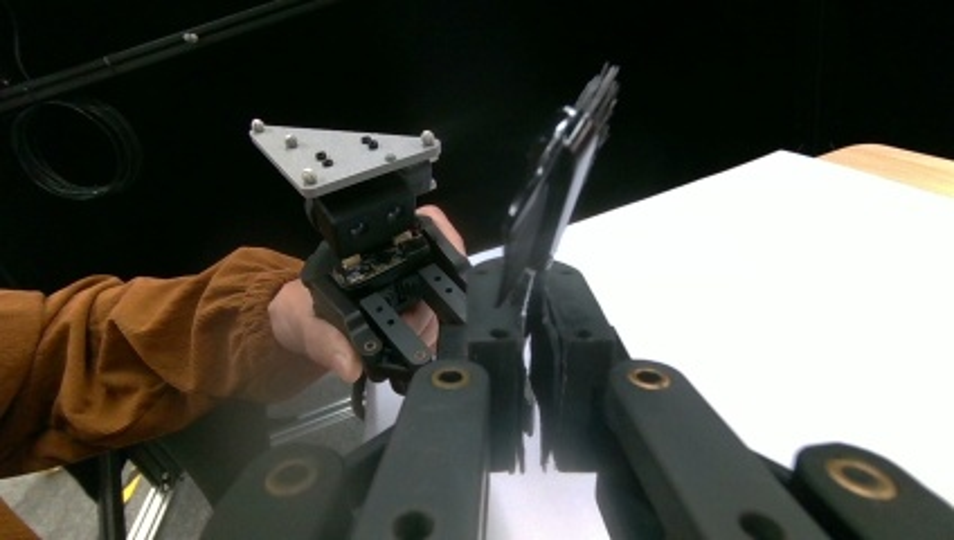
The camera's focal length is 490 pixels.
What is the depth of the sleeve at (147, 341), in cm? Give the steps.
Physical size: about 11.6 cm
Endpoints: (136, 280), (164, 433)
Apparent size = sqrt((164 - 136)^2 + (433 - 280)^2) = 156 px
Depth = focal length * physical size / apparent size = 490 * 11.6 / 156 = 36.4 cm
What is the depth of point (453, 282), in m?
0.243
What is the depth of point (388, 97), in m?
0.828
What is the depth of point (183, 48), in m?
0.764
